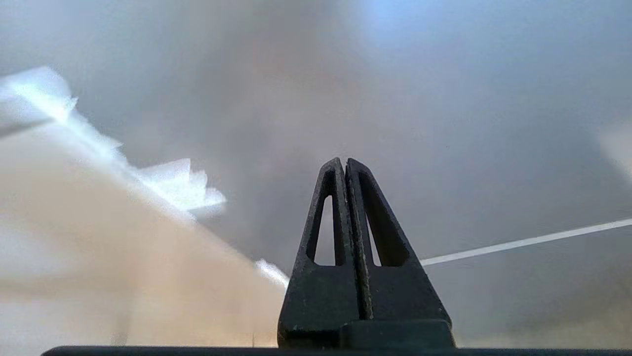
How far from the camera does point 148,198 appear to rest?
0.381 meters

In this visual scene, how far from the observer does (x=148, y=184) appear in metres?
0.362

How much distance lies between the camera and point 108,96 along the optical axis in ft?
0.876
